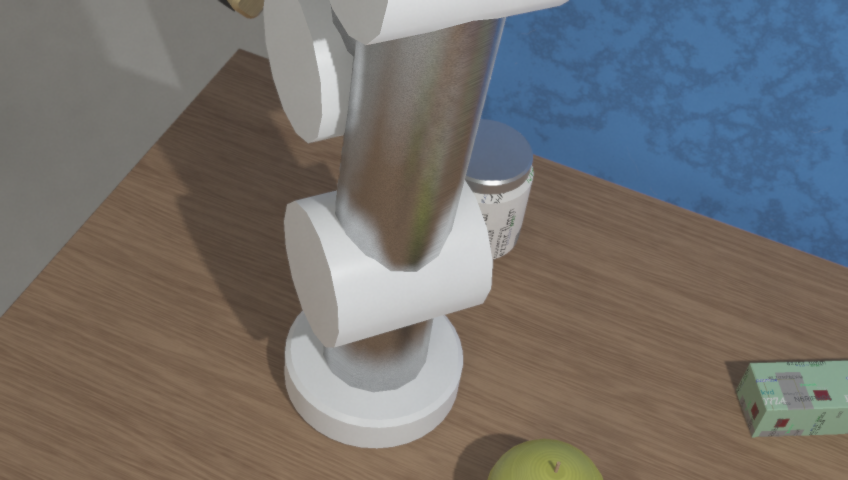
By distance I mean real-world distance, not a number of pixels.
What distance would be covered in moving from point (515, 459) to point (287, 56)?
0.999 ft

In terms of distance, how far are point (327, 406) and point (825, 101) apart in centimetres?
55.8

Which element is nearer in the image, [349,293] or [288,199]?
[349,293]

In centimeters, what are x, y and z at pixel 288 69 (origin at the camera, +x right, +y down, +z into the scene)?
(-8.3, -10.4, 72.4)

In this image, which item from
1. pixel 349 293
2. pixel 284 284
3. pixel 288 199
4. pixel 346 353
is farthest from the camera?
pixel 288 199

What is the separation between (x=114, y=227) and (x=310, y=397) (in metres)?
0.253

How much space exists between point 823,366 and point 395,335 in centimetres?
34.4

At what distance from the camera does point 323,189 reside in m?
1.040

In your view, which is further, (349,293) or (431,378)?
(431,378)

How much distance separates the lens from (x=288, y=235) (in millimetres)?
815

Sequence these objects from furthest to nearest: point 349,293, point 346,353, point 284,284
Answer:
point 284,284 → point 346,353 → point 349,293

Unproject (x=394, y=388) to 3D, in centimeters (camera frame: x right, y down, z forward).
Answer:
(-2.1, 10.8, 86.1)

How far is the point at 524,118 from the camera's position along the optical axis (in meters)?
1.246

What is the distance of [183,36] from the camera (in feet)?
6.987

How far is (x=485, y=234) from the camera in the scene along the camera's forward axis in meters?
0.778

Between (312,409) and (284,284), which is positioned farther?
(284,284)

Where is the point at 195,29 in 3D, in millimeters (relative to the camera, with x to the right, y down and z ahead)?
(-414, -381, 2146)

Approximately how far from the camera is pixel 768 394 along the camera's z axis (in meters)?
0.890

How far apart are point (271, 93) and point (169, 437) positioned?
0.385 metres

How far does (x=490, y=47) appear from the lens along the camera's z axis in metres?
0.623

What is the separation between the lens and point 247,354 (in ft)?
2.995

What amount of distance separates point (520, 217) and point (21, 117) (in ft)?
4.044

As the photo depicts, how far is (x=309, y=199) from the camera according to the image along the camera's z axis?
0.776 meters
